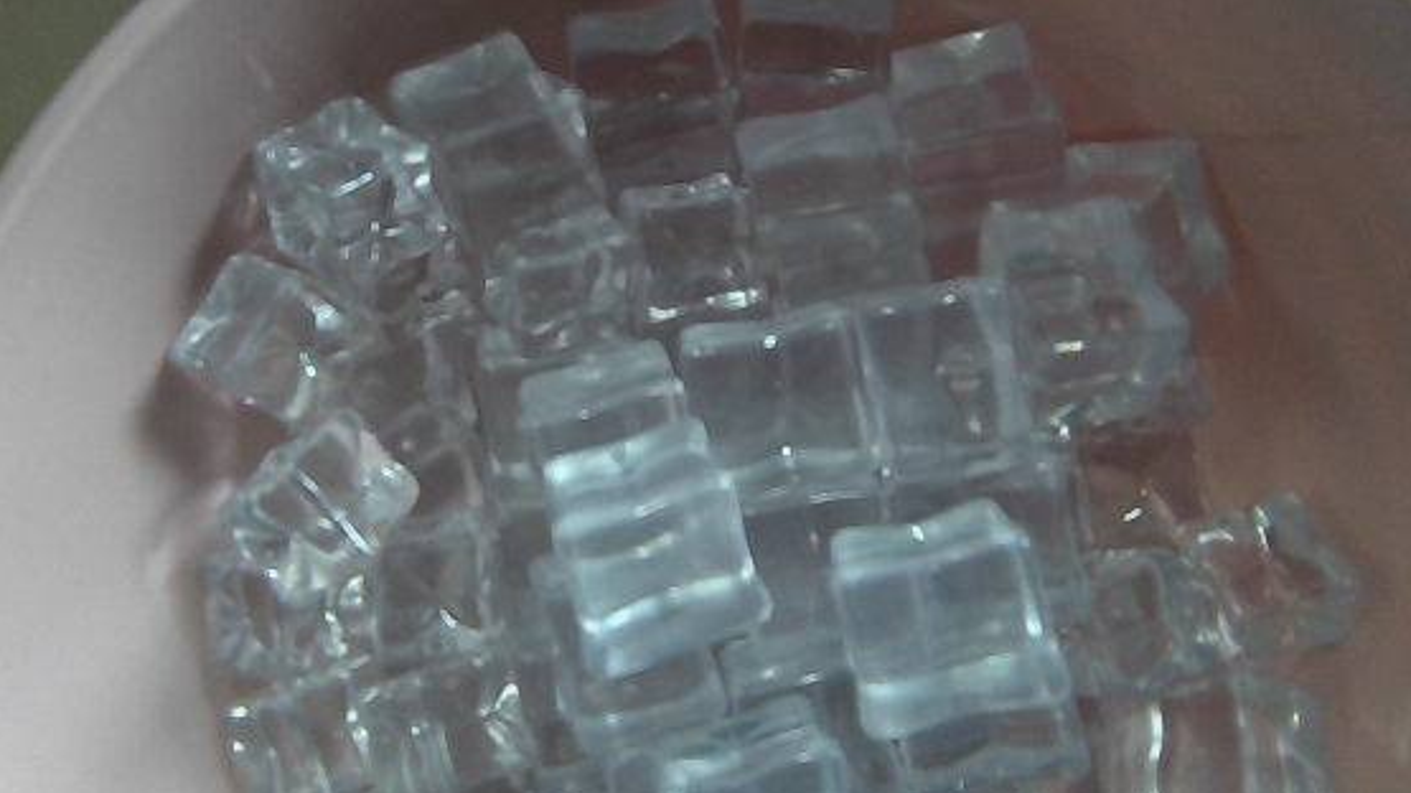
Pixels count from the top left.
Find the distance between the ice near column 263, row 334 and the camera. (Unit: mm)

Around 166 mm.

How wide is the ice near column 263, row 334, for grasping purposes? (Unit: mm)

Around 19 mm.

